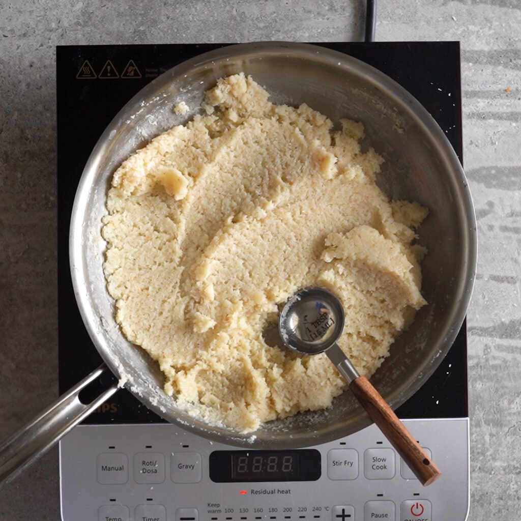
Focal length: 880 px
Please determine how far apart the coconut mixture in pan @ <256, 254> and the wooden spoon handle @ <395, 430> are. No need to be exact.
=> 151mm
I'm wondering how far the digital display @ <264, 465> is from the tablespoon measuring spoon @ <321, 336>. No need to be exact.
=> 99mm
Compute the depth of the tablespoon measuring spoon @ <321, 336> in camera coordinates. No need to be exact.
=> 599mm
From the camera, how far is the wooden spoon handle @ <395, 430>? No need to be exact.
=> 545mm
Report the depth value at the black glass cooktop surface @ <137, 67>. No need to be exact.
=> 609mm
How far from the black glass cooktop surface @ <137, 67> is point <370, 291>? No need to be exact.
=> 223mm
